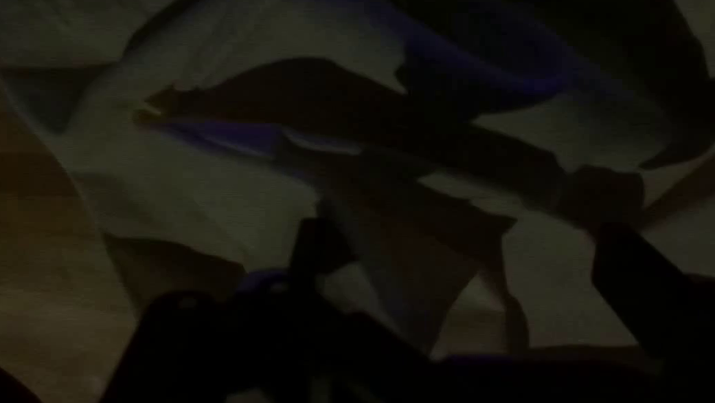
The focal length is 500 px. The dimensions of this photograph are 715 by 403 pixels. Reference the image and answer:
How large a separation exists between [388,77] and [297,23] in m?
0.038

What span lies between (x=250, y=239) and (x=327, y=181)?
60mm

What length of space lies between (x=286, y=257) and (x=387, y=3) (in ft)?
0.425

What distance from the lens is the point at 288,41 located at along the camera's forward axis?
18.8 cm

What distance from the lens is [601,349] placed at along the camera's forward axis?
0.722 feet

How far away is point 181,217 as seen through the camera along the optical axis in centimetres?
25.3

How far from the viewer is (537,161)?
18.3cm

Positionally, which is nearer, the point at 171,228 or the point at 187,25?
the point at 187,25

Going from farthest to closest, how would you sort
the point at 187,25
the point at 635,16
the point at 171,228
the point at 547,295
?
the point at 171,228, the point at 547,295, the point at 187,25, the point at 635,16

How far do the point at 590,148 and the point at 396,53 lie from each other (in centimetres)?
7.6

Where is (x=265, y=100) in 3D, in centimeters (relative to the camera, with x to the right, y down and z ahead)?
(-3.7, -4.1, 20.2)

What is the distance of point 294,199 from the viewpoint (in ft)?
0.732

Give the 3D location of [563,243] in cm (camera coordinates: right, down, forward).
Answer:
(8.2, 1.7, 19.9)

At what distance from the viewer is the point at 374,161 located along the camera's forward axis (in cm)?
20.2

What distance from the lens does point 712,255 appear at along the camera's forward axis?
0.181 m

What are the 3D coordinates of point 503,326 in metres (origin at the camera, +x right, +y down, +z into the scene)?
(0.067, 0.057, 0.232)

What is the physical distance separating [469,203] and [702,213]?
0.081 m

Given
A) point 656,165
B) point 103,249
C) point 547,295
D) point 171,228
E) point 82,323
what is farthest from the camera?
point 82,323

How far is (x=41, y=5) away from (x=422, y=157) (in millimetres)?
170

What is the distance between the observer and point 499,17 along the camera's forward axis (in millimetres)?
161

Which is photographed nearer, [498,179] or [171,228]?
[498,179]

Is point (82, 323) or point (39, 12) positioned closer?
point (39, 12)

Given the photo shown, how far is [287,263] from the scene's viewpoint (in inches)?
9.77
